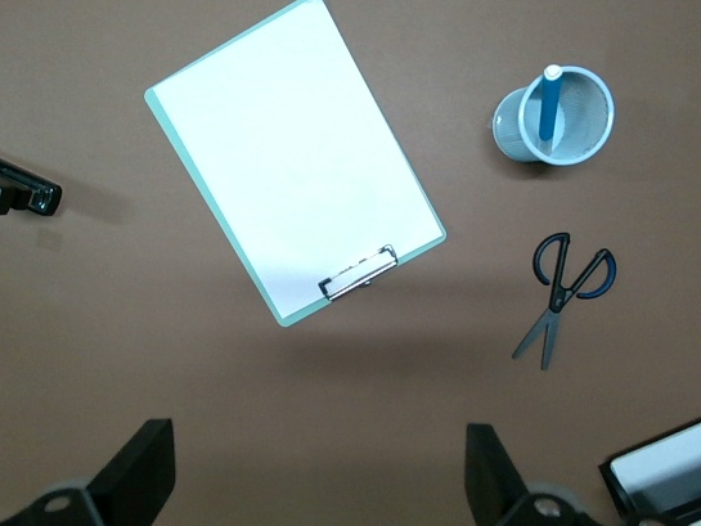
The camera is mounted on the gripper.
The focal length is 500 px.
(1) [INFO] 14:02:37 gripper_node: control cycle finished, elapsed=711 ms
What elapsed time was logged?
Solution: The logged elapsed time was 711 ms.
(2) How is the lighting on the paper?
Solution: Bright, nearly washed out
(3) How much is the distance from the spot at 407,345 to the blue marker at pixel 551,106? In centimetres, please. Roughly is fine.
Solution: 30
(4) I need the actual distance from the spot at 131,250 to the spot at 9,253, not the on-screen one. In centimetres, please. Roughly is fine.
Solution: 14
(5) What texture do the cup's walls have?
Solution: The cup's walls have a fine mesh texture.
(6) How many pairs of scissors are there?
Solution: One pair
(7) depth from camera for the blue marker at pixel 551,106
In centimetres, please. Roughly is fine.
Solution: 46
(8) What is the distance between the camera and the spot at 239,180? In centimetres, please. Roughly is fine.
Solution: 56
